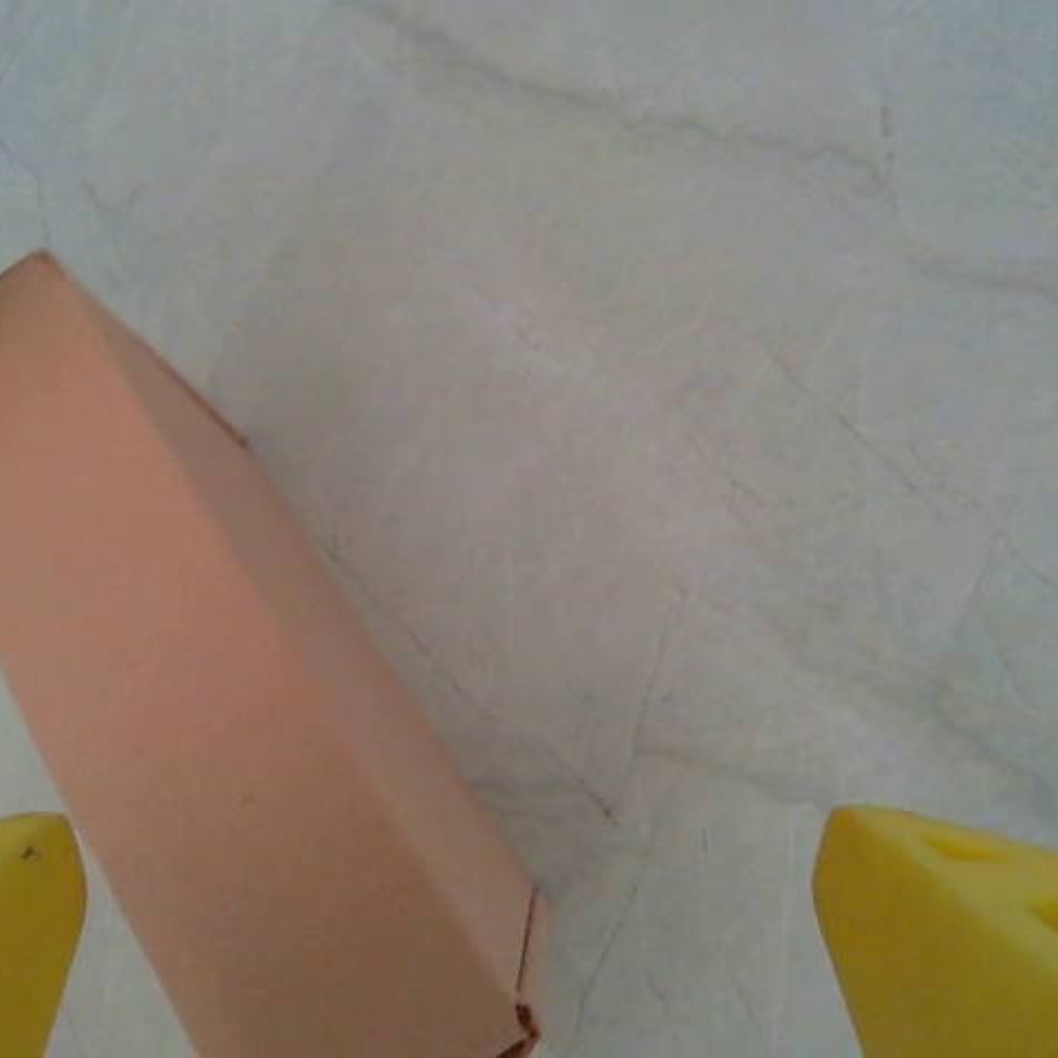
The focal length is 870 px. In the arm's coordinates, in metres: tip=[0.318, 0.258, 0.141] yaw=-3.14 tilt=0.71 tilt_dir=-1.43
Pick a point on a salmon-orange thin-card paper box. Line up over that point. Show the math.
Salmon-orange thin-card paper box: pixel (322, 893)
Where the gripper would land: (506, 797)
Offset right in the image ~ -0.020 m
Offset up in the image ~ -0.008 m
Image right, in the arm's axes = (cos(yaw), sin(yaw)) = (cos(-3.14), sin(-3.14)) = (-1.000, -0.002)
Image up, in the arm's axes = (-sin(yaw), cos(yaw)) = (0.002, -1.000)
Move = offset right * image right + offset up * image up = -0.020 * (-1.000, -0.002) + (-0.008) * (0.002, -1.000) = (0.020, 0.008) m
Target = tip + move = (0.318, 0.258) + (0.020, 0.008) = (0.338, 0.266) m
Distance to move = sqrt(0.020**2 + 0.008**2) = 0.022 m
Already lined up (within 0.02 m)? 0.022 >= 0.02, so no
